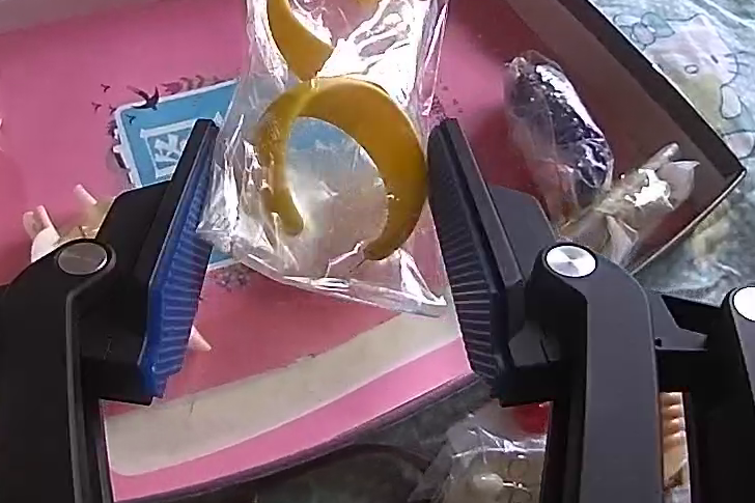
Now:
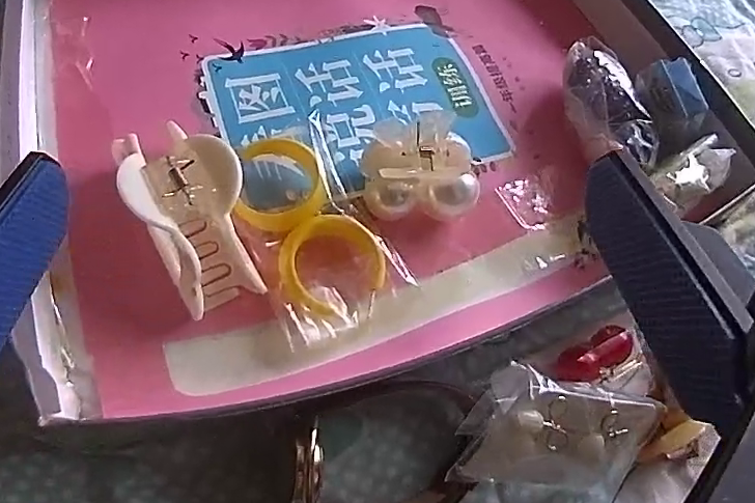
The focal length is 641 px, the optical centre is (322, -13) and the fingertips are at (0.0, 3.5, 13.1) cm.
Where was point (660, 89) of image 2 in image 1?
[610, 99]
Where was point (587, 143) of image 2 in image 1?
[534, 168]
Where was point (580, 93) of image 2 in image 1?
[523, 113]
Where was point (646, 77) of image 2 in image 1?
[594, 87]
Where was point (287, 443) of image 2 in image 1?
out of view
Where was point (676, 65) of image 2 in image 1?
[625, 70]
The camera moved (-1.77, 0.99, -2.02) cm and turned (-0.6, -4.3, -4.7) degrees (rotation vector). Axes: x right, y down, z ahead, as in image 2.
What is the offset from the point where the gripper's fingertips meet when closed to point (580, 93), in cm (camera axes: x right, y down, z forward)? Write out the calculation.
Same point in image 1: (523, 113)
Lens distortion: large, but it mostly cancels out here
Corrected for the turn = (523, 113) rotated by (0.6, 4.3, 4.7) degrees = (566, 128)
Disparity in y = 128 - 93 = 35 px
Pixels from centre = 128 - (-13) = 141 px
Depth = (focal length * move down - pixels from centre * move ahead) / disparity = (641 * 0.99 - 141 * (-2.02)) / 35 = (634.59 - (-284.82)) / 35 = 919.41 / 35 = 26.3 cm
Right of the camera ≈ 11.3 cm
Down from the camera ≈ 4.7 cm
Offset = (right, down, depth) - fingertips = (11.3, 4.7, 26.3) - (0.0, 3.5, 13.1) = (11.3, 1.2, 13.2) cm
Is that point where the fingertips would close? no
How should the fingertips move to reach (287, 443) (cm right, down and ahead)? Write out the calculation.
Same point in image 1: out of view, so can't triangulate
Estimated depth ≈ 16.6 cm
Right of the camera ≈ -1.1 cm
Down from the camera ≈ 14.5 cm
Offset = (right, down, depth) - fingertips = (-1.1, 14.5, 16.6) - (0.0, 3.5, 13.1) = (-1.1, 11.0, 3.5) cm
Is that point where the fingertips would close? no
